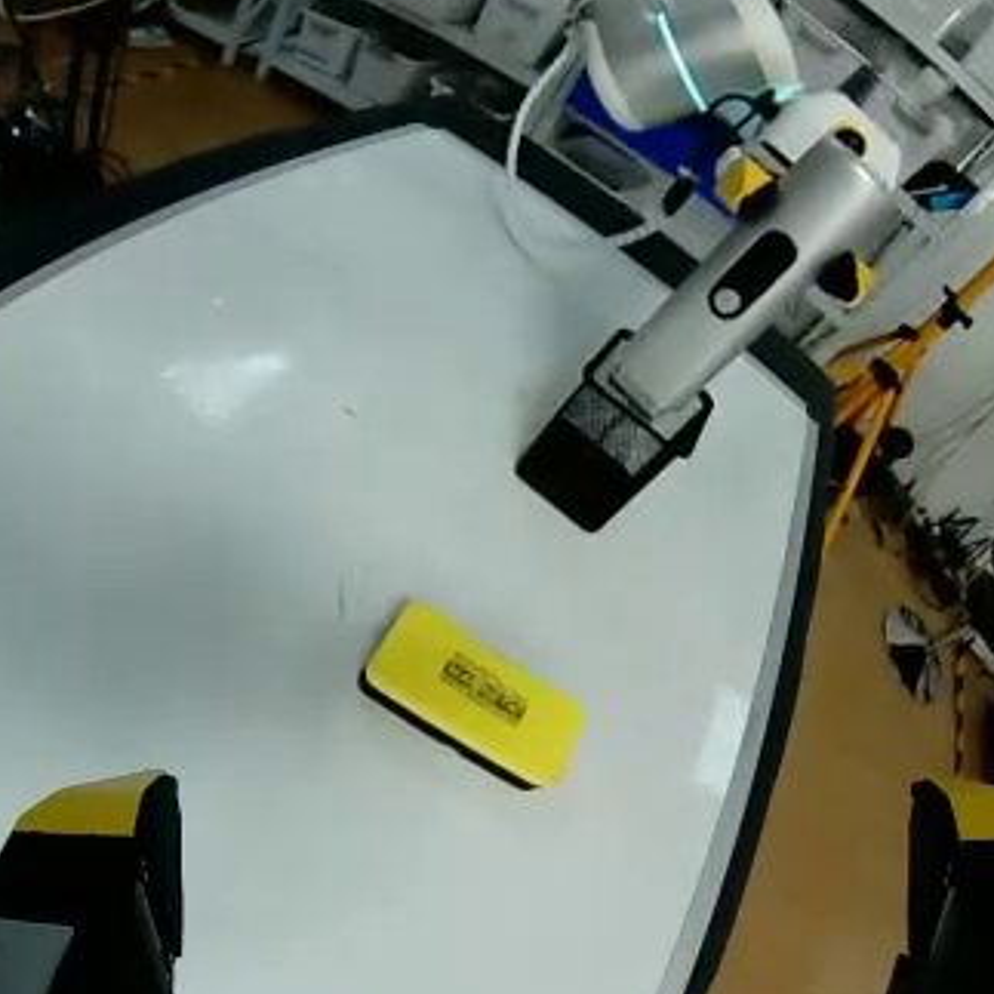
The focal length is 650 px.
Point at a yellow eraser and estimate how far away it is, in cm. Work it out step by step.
Pixel: (450, 684)
Opposite edges: (385, 641), (570, 757)
Size in pixels = √((570 - 385)² + (757 - 641)²) = 218 px
Actual size ≈ 10.8 cm
Distance = focal length · actual size / size in pixels = 650 · 10.8 / 218 = 32.2 cm
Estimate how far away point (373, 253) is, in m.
0.490
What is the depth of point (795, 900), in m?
1.232
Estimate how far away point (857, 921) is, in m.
1.268
